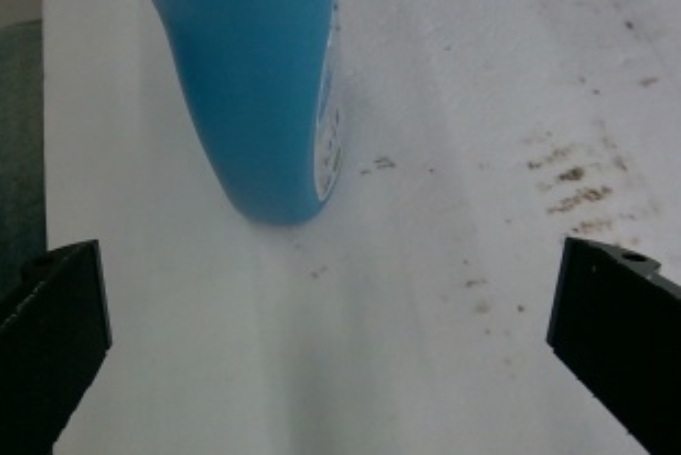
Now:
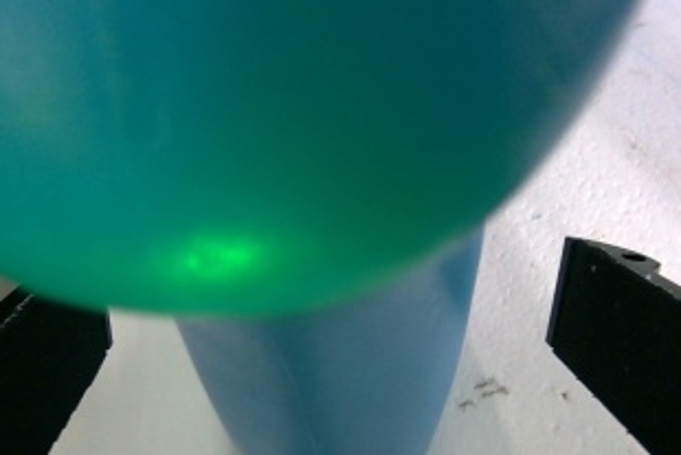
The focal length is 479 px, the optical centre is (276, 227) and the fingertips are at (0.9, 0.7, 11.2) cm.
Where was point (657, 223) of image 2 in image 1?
[534, 62]
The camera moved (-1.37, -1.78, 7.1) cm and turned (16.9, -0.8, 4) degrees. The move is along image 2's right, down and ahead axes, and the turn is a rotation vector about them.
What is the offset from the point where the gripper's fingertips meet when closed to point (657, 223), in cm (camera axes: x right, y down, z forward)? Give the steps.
Same point in image 1: (534, 62)
Lens distortion: small
With the camera's turn undone = (534, 62) rotated by (-16.9, 0.8, -4) degrees = (520, 192)
Shift in x = 520 - 657 = -137 px
Pixels from centre = 520 - 276 = 244 px
Depth = (focal length * move right - pixels from centre * move ahead) / shift = (479 * (-1.37) - 244 * 7.1) / (-137) = (-656.23 - 1732.4) / (-137) = -2388.63 / (-137) = 17.4 cm
Right of the camera ≈ 14.0 cm
Down from the camera ≈ -0.2 cm
Offset = (right, down, depth) - fingertips = (14.0, -0.2, 17.4) - (0.9, 0.7, 11.2) = (13.1, -0.9, 6.2) cm
Between the fingers? no
